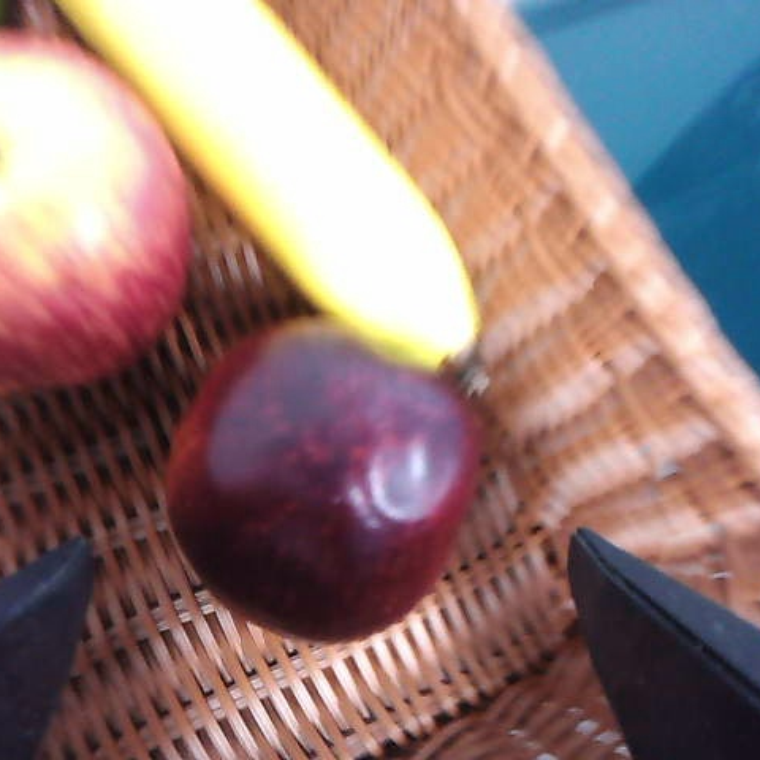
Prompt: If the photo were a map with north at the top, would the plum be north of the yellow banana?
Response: no

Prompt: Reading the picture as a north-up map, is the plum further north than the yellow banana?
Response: no

